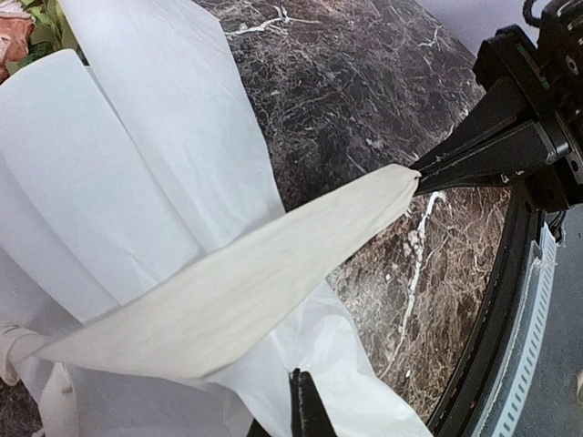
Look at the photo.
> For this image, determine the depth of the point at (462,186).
around 14.7 cm
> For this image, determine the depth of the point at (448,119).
around 32.3 cm
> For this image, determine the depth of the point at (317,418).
around 6.6 cm
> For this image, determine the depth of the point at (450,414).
around 18.6 cm
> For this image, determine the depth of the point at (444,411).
around 18.5 cm
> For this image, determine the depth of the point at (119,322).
around 9.4 cm
